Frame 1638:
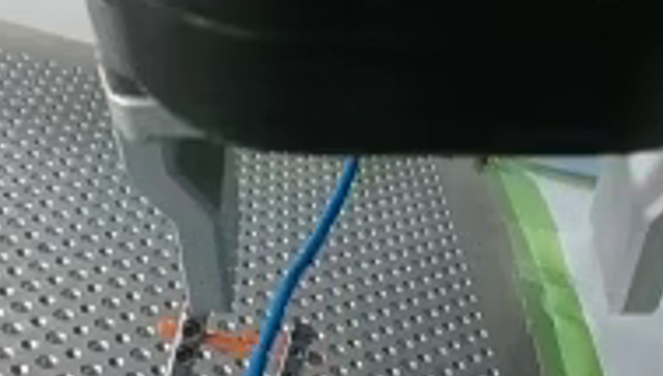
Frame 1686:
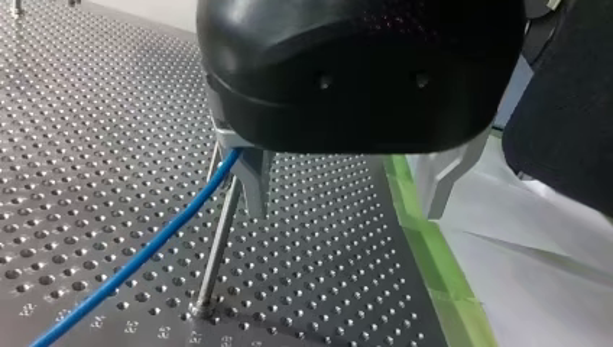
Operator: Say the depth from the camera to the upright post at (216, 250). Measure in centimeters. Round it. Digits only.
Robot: 27
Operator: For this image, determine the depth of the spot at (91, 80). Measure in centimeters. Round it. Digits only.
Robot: 53
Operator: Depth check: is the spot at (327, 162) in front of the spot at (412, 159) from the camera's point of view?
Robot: Yes.
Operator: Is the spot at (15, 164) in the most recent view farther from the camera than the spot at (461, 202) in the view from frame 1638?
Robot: No.
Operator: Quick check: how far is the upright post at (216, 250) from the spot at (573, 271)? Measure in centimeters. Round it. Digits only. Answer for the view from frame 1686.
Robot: 45
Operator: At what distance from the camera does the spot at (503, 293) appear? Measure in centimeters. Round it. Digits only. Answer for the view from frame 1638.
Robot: 67
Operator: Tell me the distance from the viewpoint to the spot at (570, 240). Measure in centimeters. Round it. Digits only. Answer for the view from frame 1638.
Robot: 78
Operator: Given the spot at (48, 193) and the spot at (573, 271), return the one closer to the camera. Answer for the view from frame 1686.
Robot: spot at (48, 193)
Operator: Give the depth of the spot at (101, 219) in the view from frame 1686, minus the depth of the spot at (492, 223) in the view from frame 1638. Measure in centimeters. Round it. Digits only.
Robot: -42
